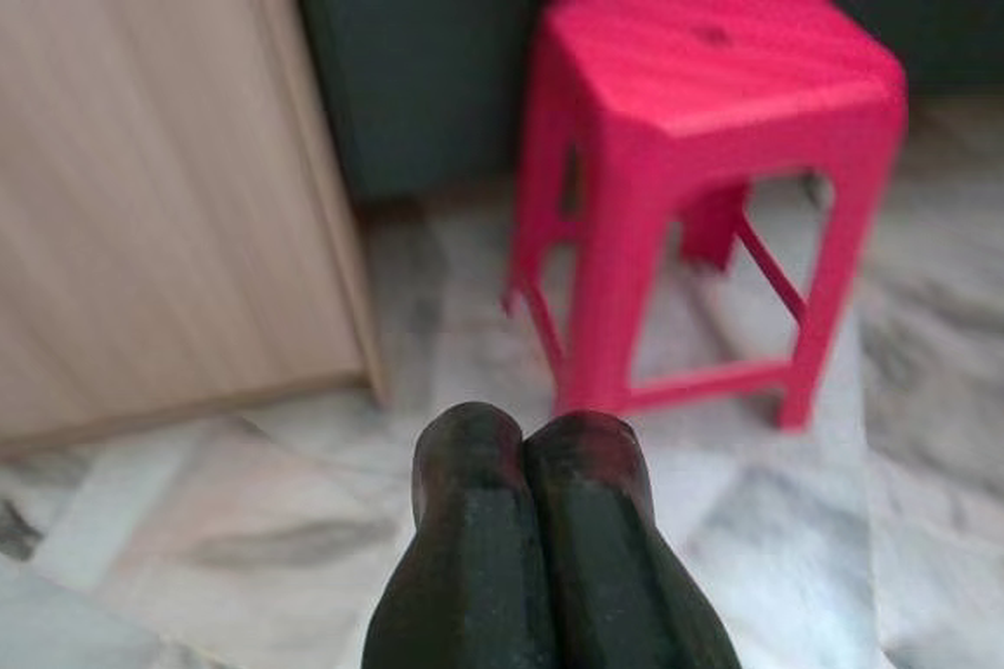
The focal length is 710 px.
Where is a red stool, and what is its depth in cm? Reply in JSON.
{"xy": [682, 99], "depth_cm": 58.9}
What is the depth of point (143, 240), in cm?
69.5
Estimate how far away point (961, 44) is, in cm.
88.3
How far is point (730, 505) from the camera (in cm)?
85.2
